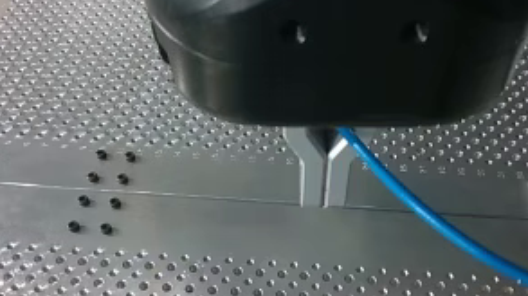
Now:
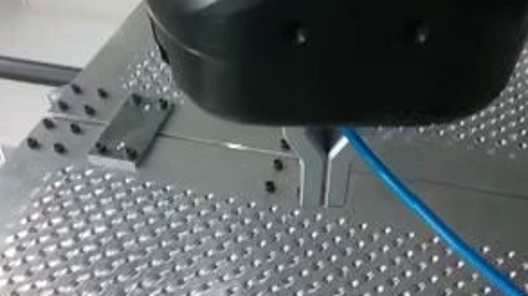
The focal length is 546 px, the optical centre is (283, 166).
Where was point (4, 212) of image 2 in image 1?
out of view
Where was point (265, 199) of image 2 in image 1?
[70, 240]
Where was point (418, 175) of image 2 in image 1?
[222, 196]
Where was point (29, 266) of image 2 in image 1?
out of view
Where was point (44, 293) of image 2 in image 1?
out of view
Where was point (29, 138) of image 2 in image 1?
out of view
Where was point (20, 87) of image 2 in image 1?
out of view
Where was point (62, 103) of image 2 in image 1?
out of view
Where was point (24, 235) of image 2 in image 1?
out of view
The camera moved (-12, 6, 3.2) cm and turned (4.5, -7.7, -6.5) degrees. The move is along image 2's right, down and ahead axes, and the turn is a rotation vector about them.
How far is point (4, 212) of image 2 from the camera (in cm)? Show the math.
Match in image 1: out of view, so can't triangulate
Depth ≈ 48.0 cm
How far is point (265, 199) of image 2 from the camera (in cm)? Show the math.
Match in image 1: (70, 240)
Lens distortion: small
With the camera's turn undone = (70, 240) rotated by (-4.5, 7.7, 6.5) degrees = (140, 260)
Parallax in x = 140 - 265 = -125 px
Pixels from centre = 140 - 283 = -143 px
Depth = (focal length · move right - pixels from centre · move ahead) / parallax = (546 · (-12) - (-143) · 3.2) / (-125) = (-6552 - (-457.6)) / (-125) = -6094.4 / (-125) = 48.8 cm
